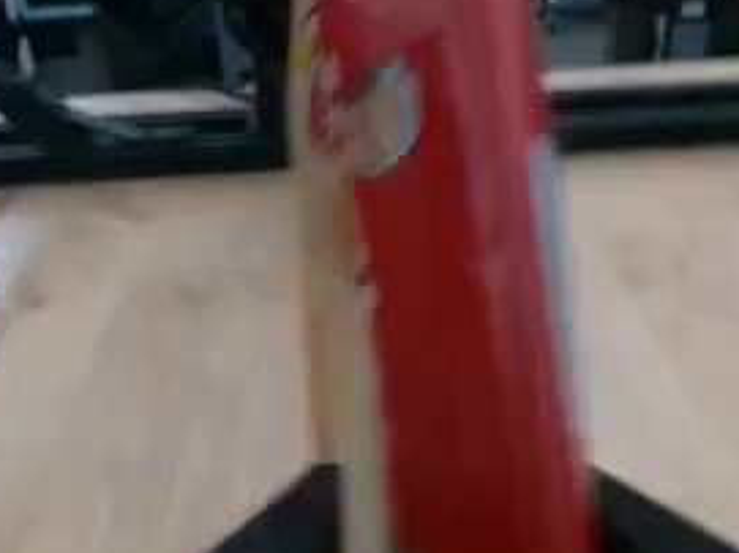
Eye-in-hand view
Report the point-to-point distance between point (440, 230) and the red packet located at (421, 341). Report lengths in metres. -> approximately 0.010 meters
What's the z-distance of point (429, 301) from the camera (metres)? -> approximately 0.079 meters
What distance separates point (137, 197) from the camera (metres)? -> approximately 0.519 meters
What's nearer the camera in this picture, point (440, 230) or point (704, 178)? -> point (440, 230)
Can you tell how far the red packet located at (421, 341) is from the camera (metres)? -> approximately 0.080 meters
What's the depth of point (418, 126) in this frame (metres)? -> approximately 0.079 meters
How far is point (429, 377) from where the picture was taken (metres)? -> approximately 0.080 meters
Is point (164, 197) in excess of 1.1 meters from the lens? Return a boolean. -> false
